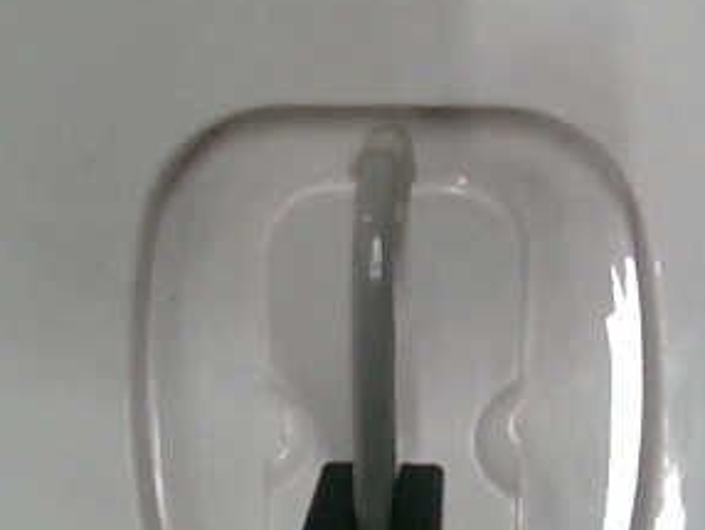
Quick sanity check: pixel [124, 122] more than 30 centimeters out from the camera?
No
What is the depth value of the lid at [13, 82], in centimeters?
16.8
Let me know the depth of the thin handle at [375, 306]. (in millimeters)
163
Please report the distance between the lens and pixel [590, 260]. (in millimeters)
166
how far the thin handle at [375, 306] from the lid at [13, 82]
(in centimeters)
7.3
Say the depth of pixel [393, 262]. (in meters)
0.164
